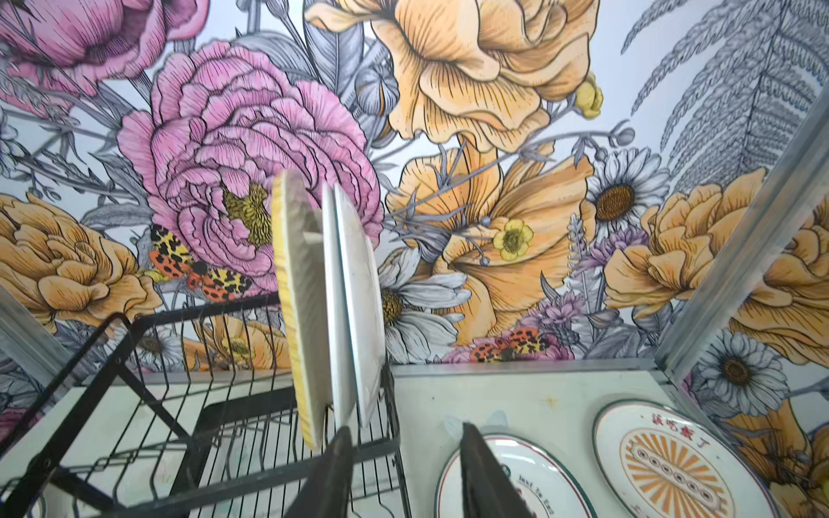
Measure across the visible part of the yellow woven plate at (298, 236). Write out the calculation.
True size ≈ 17.2 cm
Edge pixels: (291, 171), (314, 450)
Size in pixels = √((314 - 291)² + (450 - 171)²) = 280 px
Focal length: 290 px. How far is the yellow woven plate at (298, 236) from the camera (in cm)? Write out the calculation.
Distance = focal length · true size / size in pixels = 290 · 17.2 / 280 = 17.8 cm
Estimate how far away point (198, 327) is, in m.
0.542
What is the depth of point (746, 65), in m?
0.326
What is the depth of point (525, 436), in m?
0.456
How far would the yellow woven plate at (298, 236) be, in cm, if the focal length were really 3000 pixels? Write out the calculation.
Distance = focal length · true size / size in pixels = 3000 · 17.2 / 280 = 184.3 cm
